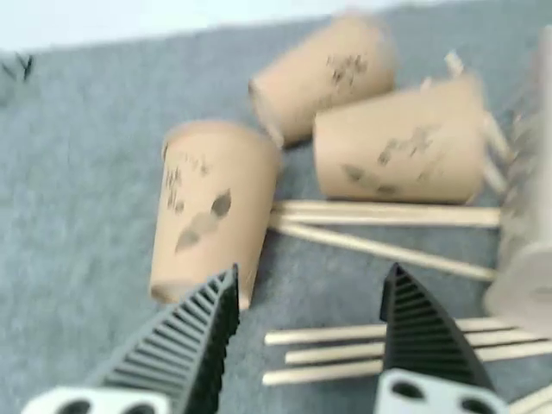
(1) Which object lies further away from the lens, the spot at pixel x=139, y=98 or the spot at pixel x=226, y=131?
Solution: It would be the spot at pixel x=139, y=98.
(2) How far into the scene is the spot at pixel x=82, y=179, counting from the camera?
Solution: Roughly 26 centimeters from the viewpoint.
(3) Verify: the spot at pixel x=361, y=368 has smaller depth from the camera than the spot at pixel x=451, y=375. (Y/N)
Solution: N
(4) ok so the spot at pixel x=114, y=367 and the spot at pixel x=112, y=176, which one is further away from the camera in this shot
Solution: Looks like the spot at pixel x=112, y=176.
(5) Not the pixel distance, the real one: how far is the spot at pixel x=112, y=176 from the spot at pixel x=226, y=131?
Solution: Looks like 11 centimeters.
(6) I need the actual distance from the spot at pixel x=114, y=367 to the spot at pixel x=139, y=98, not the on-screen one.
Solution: 26 centimeters
